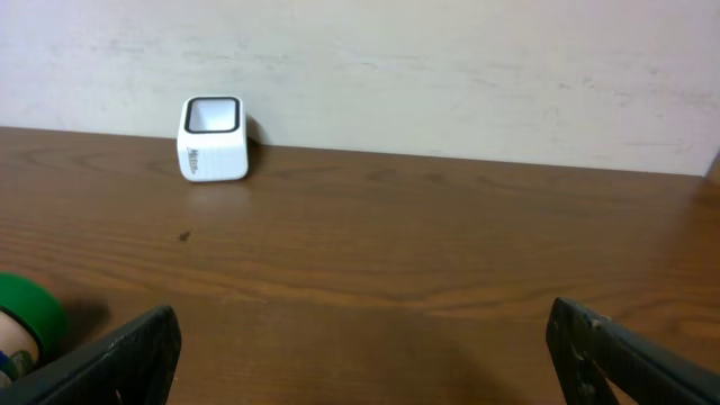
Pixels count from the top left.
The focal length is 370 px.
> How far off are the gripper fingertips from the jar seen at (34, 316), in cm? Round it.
My estimate: 26 cm.
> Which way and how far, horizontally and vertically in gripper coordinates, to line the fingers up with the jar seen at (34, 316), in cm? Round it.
It's 21 cm to the left and 10 cm down.
